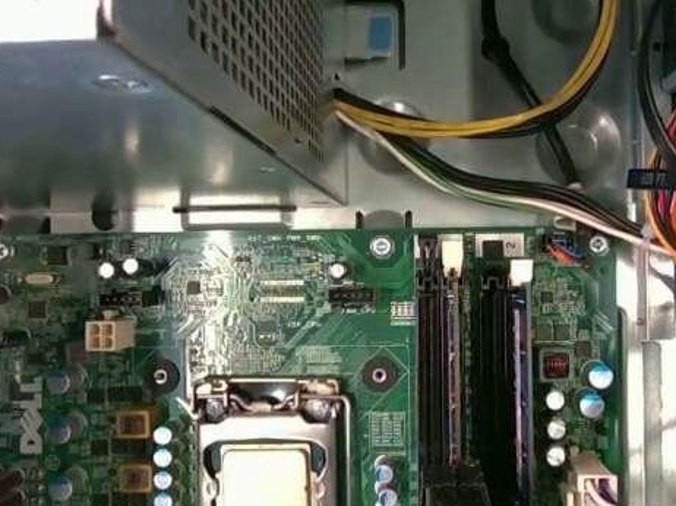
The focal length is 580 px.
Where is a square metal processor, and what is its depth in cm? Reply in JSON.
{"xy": [265, 478], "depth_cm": 19.0}
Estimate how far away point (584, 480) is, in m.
0.172
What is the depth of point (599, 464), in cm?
17.8
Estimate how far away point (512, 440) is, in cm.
17.7
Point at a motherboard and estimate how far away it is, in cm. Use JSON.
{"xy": [180, 402], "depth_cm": 19.6}
